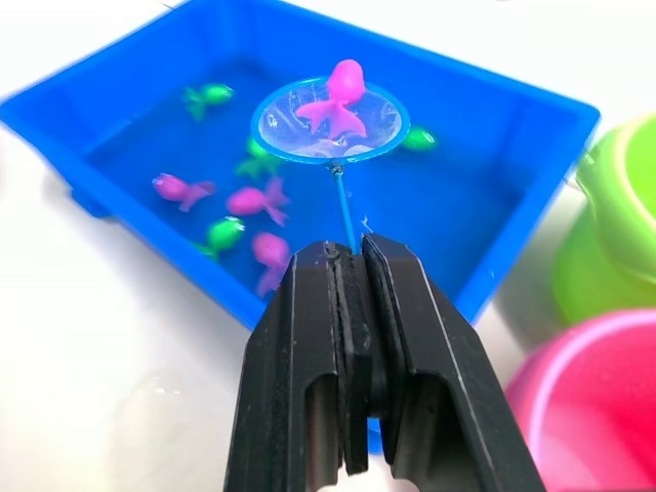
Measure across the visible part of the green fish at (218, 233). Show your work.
Physical span ≈ 1.7 cm
Endpoints: (210, 227), (233, 245)
Span in pixels = √((233 - 210)² + (245 - 227)²) = 29 px
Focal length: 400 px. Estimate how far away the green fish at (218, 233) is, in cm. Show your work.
Distance from the camera = focal length · physical span / span in pixels = 400 · 1.7 / 29 = 23.4 cm
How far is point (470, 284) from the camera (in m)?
0.160
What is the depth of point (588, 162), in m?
0.179
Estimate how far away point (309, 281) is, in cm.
6.8
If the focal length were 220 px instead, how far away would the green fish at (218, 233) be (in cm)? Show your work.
Distance from the camera = focal length · physical span / span in pixels = 220 · 1.7 / 29 = 12.9 cm
